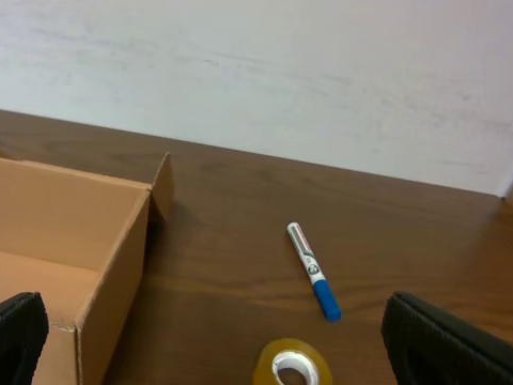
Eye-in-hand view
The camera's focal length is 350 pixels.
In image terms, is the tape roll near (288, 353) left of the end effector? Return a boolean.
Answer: false
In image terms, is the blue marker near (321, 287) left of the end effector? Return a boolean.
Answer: false
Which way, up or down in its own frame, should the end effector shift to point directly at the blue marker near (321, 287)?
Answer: Go down.
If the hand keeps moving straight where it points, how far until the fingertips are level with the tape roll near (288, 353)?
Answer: That'd be 118 mm.
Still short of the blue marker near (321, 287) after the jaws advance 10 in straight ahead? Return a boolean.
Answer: false
